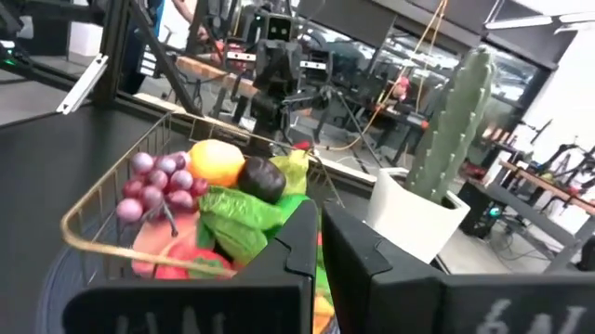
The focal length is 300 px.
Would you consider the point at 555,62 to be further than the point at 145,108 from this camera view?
Yes

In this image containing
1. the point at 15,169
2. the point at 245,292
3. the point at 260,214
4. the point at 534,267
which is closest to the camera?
the point at 245,292

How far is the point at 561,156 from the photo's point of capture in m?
3.258

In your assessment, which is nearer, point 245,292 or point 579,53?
point 245,292

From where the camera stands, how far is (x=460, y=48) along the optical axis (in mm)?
4267

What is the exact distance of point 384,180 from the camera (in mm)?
457

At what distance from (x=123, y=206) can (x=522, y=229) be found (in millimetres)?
4017

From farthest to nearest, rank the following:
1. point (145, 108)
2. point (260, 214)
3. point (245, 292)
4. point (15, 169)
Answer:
point (145, 108) > point (15, 169) > point (260, 214) > point (245, 292)

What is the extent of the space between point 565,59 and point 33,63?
5.749m

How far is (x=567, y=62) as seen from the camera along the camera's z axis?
415.6 cm

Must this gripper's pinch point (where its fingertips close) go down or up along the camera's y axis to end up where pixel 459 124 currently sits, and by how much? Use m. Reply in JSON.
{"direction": "up", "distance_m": 0.075}

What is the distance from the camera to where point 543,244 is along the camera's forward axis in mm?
2974

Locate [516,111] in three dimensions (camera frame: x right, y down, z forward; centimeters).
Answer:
(338.9, -82.5, 456.5)

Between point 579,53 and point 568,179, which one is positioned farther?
point 579,53

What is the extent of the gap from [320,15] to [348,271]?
14.850 ft

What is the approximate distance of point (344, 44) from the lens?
4.178 metres

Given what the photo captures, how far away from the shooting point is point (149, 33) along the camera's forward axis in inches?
23.90

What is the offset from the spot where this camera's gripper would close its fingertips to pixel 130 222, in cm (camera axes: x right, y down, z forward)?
(-13.6, 2.5, 12.0)

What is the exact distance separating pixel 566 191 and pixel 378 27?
2.889 m

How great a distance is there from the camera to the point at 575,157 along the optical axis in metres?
3.182

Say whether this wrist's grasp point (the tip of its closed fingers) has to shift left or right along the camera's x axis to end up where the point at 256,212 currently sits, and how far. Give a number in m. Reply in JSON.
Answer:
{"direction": "left", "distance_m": 0.039}

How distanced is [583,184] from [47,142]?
164.31 inches

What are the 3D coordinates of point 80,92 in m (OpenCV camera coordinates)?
(-0.407, -0.139, 0.567)

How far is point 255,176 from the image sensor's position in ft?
1.064

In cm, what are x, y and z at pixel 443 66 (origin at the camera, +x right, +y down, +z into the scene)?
(215.7, -144.0, 433.8)

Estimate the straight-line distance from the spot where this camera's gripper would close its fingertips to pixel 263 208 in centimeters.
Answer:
11.6

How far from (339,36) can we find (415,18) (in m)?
1.065
